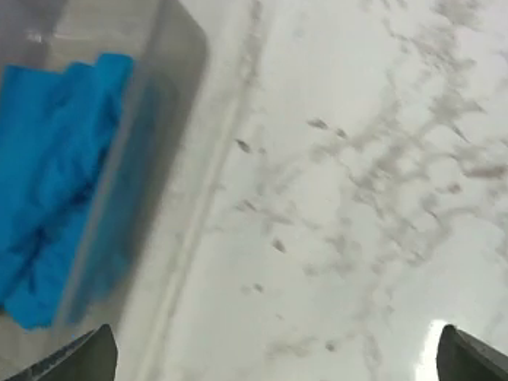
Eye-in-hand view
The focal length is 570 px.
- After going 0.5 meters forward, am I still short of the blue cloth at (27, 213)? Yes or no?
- no
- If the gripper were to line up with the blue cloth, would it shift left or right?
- left
